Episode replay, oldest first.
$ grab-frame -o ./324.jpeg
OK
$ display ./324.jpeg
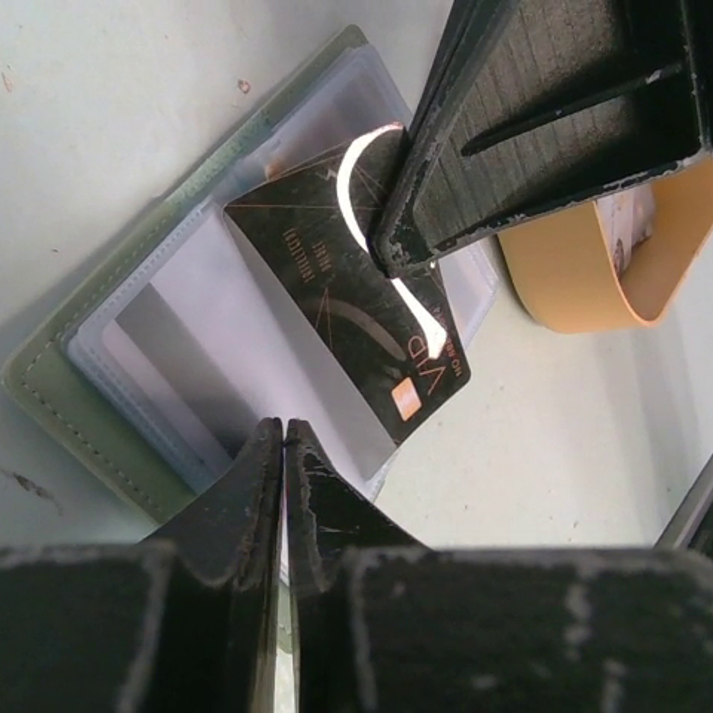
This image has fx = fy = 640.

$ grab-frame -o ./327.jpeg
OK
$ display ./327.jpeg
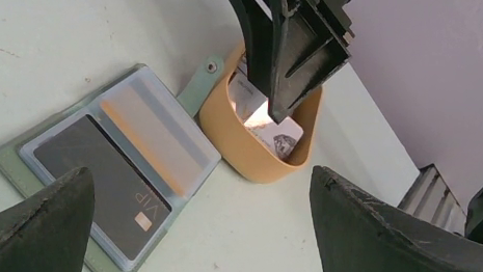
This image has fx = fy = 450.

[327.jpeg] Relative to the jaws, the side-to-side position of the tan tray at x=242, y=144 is 0.031 meters to the right.
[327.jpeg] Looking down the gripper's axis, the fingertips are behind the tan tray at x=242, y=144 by 0.134 meters.
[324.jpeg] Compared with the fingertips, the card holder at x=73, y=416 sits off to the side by 0.043 meters to the left.
